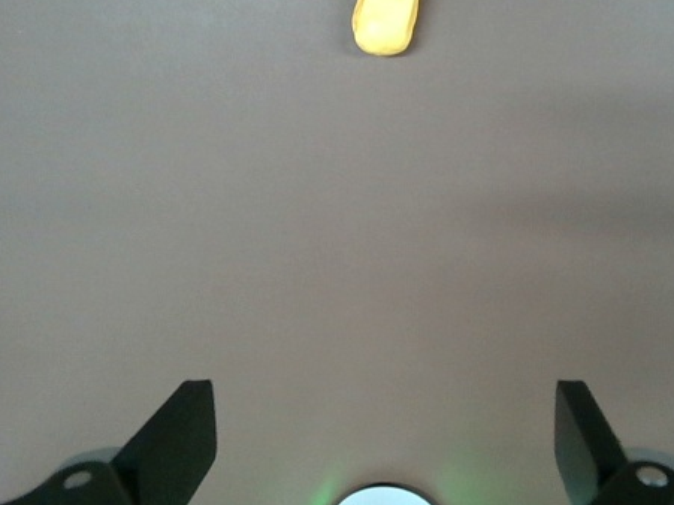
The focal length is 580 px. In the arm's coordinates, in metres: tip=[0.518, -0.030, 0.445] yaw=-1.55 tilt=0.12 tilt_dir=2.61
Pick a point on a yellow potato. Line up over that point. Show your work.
Yellow potato: at (386, 8)
Where the gripper would land: (440, 178)
Offset right in the image ≈ -0.044 m
Offset up in the image ≈ 0.164 m
Image right, in the arm's axes = (cos(yaw), sin(yaw)) = (cos(-1.55), sin(-1.55)) = (0.021, -1.000)
Image up, in the arm's axes = (-sin(yaw), cos(yaw)) = (1.000, 0.021)
Move = offset right × image right + offset up × image up = -0.044 × (0.021, -1.000) + 0.164 × (1.000, 0.021) = (0.163, 0.047) m
Goal = tip + move = (0.518, -0.030) + (0.163, 0.047) = (0.681, 0.017) m
Length of the move = √(0.163² + 0.047²) = 0.170 m
Lined up before the move (within 0.02 m)? 0.170 ≥ 0.02, so no
